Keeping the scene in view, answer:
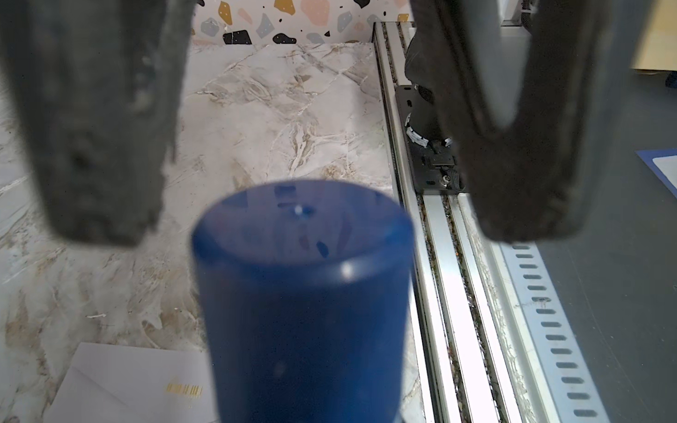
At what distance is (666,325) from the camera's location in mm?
315

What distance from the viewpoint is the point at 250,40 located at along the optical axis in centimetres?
63.8

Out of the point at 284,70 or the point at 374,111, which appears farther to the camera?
the point at 284,70

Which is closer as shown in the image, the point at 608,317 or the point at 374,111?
the point at 608,317

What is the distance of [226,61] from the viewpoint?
0.542 m

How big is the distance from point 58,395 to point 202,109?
366mm

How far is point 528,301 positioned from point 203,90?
0.519m

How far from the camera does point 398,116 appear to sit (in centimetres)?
46.5

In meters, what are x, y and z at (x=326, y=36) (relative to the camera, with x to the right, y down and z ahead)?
(-0.028, -0.343, 0.642)

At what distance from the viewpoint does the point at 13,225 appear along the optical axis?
344mm

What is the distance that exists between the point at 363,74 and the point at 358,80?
0.020m

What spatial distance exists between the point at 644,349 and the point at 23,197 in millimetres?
690

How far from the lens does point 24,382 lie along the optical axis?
261 millimetres

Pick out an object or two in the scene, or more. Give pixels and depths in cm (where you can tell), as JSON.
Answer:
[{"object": "blue glue stick", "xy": [303, 317]}, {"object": "aluminium rail", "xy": [457, 275], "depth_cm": 33.4}, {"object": "envelope", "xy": [122, 394], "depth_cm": 26.0}]

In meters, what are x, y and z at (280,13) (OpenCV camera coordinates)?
(-0.119, -0.370, 0.603)

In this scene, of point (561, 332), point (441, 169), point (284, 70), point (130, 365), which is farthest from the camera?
point (284, 70)

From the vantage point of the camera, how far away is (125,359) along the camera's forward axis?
0.275 meters

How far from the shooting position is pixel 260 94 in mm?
491
